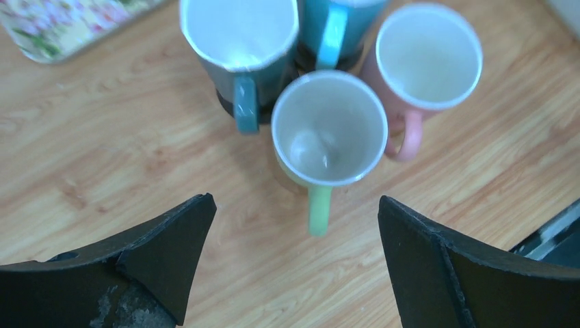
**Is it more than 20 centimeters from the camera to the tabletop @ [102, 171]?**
yes

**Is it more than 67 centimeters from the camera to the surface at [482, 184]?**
no

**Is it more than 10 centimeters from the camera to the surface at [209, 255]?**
yes

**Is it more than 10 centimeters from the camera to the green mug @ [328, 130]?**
yes

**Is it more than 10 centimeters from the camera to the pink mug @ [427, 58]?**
yes

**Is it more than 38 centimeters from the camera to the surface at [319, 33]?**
no

